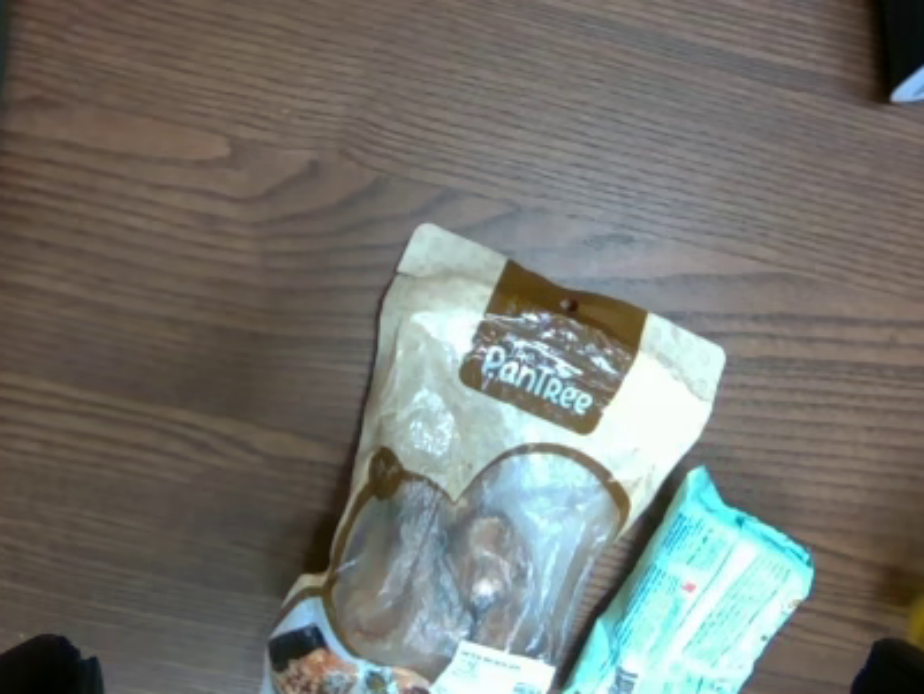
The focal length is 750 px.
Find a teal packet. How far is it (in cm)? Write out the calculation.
Pixel: (715, 589)
Endpoints: (628, 583), (755, 662)
Size in pixels = √((755 − 628)² + (662 − 583)²) = 150 px
Actual size ≈ 7.2 cm
Distance from the camera = focal length × actual size / size in pixels = 750 × 7.2 / 150 = 36.0 cm
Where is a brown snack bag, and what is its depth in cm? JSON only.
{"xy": [542, 388], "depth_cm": 33.7}
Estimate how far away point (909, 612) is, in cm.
37.7
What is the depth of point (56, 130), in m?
0.326
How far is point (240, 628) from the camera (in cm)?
35.3
